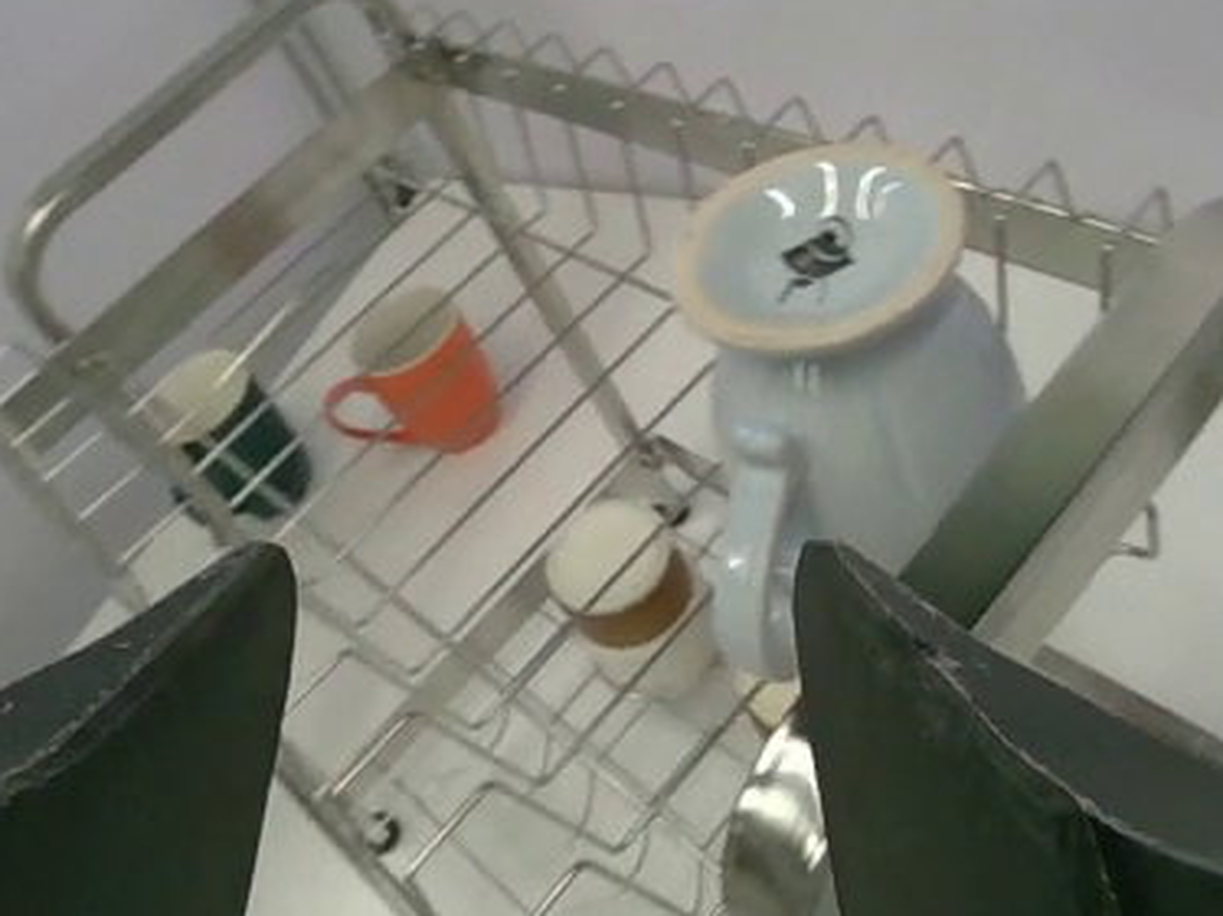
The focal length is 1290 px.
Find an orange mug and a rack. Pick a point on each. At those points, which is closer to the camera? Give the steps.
Orange mug: at (416, 351), depth ~ 88.7 cm
Rack: at (531, 809), depth ~ 70.2 cm
Compare the depths: 70.2 < 88.7
Closer to the camera: rack
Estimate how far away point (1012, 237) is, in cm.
37.1
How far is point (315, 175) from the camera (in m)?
0.541
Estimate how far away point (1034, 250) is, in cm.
36.7
